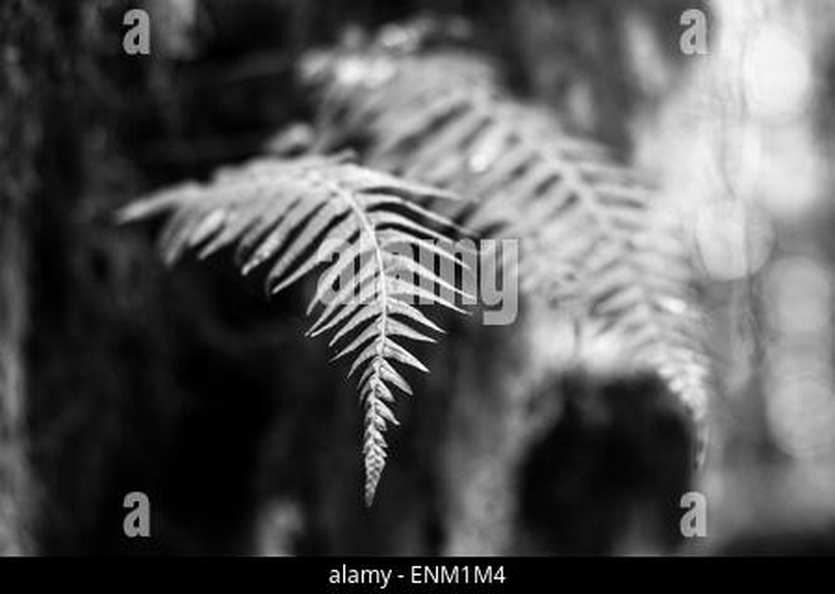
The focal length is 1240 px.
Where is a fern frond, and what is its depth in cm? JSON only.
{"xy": [526, 193], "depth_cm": 68.2}
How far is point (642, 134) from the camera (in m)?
0.872
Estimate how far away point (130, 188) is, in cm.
80.6
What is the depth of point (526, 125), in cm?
72.0
